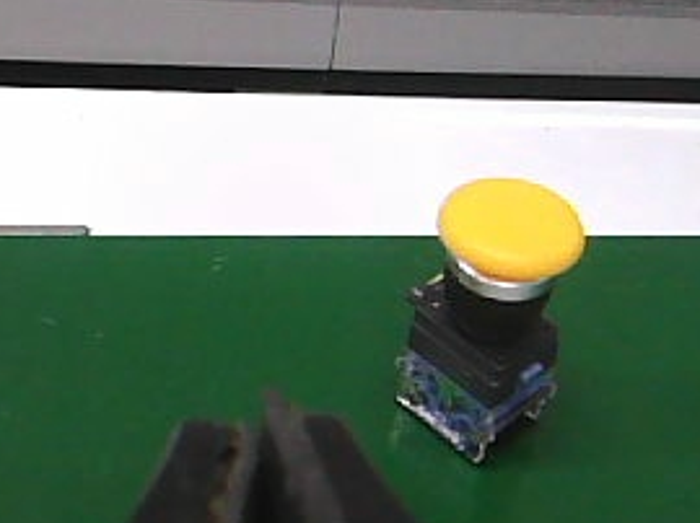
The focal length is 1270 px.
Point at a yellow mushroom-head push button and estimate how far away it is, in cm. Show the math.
Pixel: (475, 368)
Opposite edges: (462, 452), (515, 180)
Span in pixels = √((515 - 462)² + (452 - 180)²) = 277 px
Real span ≈ 8.1 cm
Distance from the camera = focal length × real span / span in pixels = 1270 × 8.1 / 277 = 37.1 cm
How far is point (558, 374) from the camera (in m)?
0.39
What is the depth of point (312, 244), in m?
0.43
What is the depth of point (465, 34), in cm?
61.5
